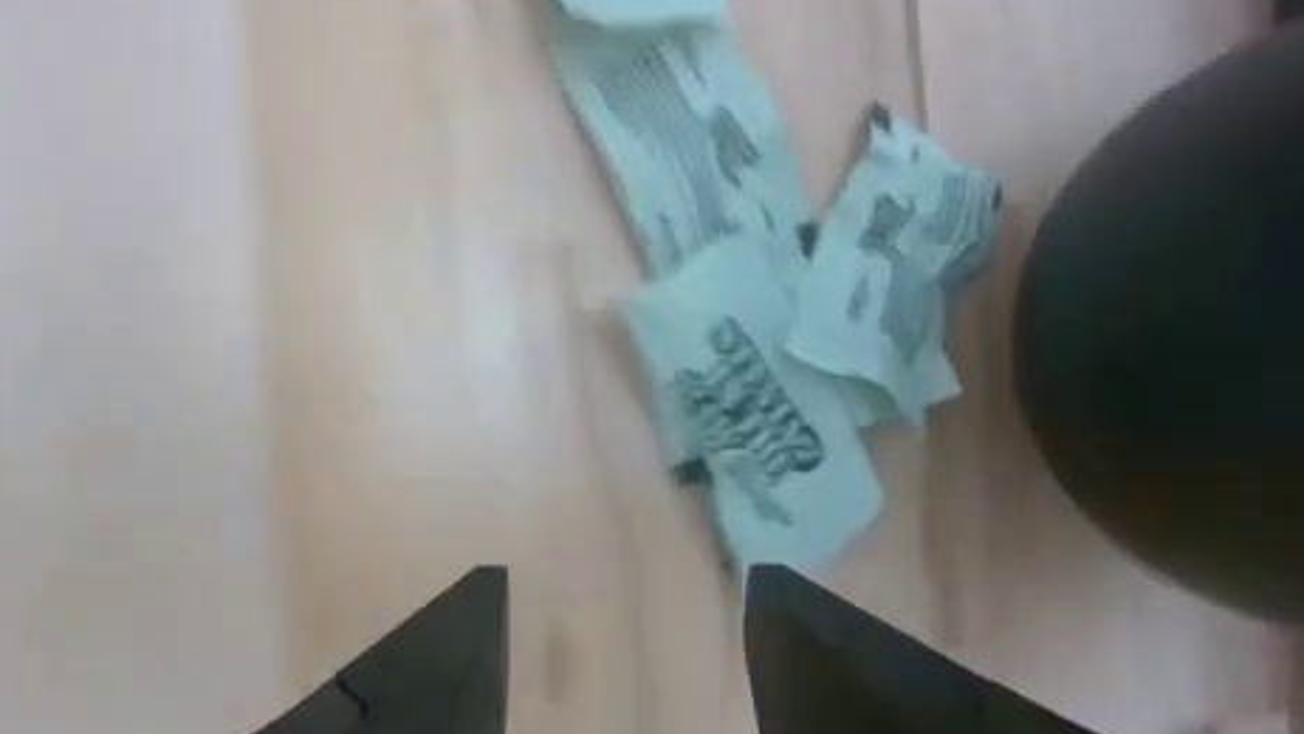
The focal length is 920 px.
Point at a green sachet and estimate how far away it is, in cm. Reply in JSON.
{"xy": [794, 481], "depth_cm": 17.0}
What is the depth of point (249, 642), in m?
0.151
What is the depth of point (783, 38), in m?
0.176
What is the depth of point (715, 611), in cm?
17.2
